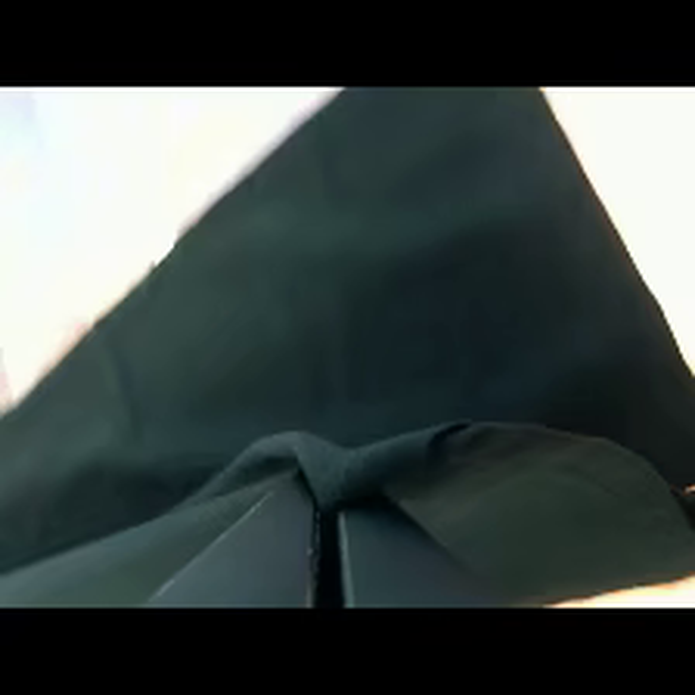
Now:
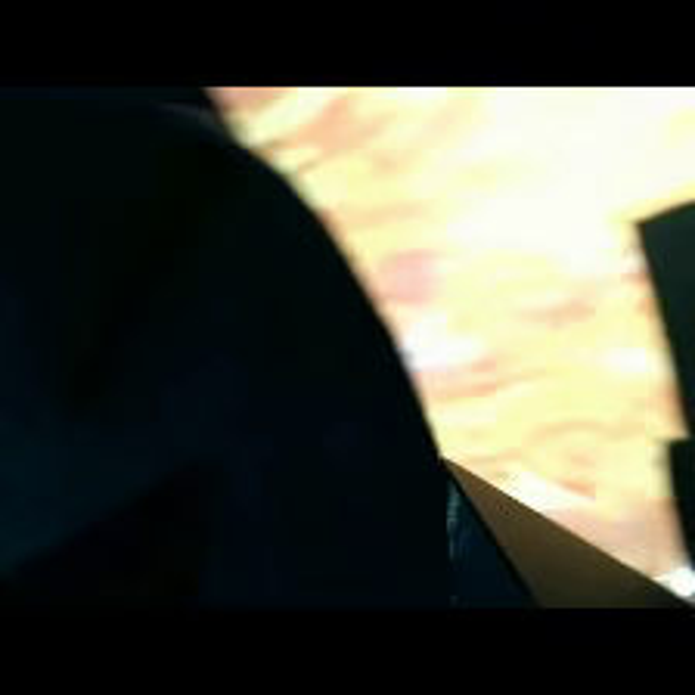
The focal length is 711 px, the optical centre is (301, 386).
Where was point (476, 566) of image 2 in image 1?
on the gripper
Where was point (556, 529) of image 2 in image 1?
on the gripper
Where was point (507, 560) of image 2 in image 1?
on the gripper
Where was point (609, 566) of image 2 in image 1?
on the gripper
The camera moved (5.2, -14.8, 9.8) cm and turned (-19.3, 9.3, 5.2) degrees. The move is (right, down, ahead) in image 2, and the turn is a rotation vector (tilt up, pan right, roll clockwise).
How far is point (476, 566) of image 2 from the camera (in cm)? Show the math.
In image 1: it moves with the camera, so can't triangulate
Depth by eye ≈ 14.2 cm
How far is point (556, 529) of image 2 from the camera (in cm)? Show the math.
In image 1: it moves with the camera, so can't triangulate
Depth by eye ≈ 12.8 cm
